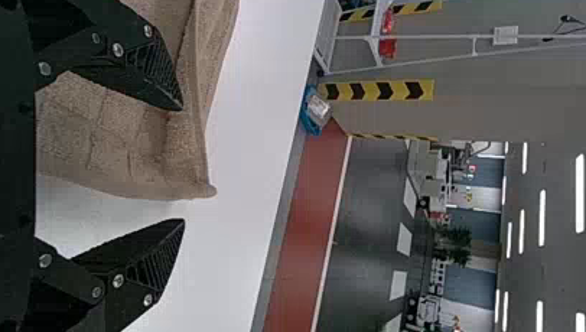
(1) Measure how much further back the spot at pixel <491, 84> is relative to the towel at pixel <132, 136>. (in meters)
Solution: About 1.56 m.
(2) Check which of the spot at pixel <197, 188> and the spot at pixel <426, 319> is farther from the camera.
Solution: The spot at pixel <426, 319>.
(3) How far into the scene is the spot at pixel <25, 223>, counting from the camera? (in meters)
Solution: About 0.10 m.
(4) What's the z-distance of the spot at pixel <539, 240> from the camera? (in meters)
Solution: About 7.00 m.
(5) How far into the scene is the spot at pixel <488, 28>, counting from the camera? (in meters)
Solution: About 1.88 m.
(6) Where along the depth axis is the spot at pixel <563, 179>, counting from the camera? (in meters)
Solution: About 5.80 m.
